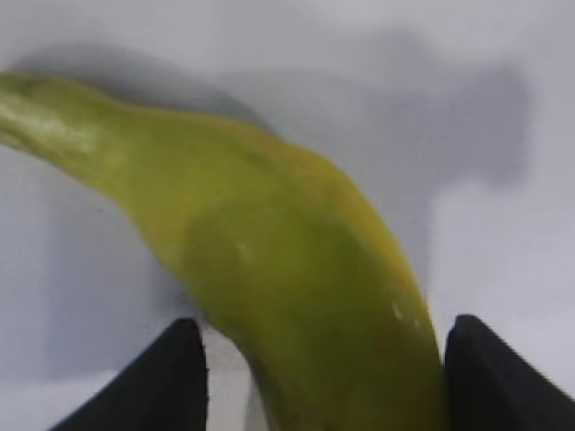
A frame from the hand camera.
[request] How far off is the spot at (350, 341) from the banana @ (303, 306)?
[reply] 0.9cm
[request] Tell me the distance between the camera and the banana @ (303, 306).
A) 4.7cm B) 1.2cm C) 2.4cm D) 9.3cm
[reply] D) 9.3cm
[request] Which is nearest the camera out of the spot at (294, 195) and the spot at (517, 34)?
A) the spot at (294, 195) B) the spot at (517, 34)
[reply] A) the spot at (294, 195)
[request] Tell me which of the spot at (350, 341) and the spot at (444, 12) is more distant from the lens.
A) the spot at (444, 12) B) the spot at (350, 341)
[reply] A) the spot at (444, 12)
